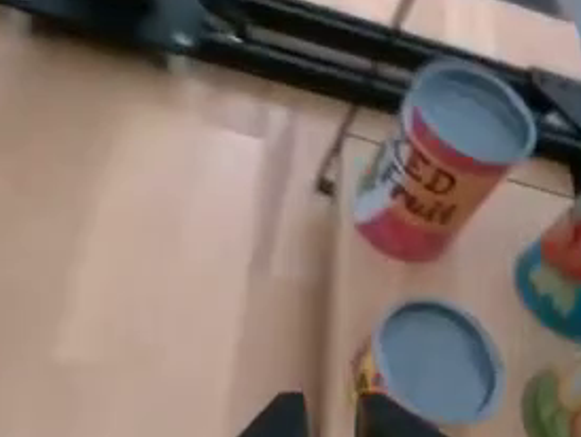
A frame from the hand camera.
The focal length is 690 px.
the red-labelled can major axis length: 4.1 inches
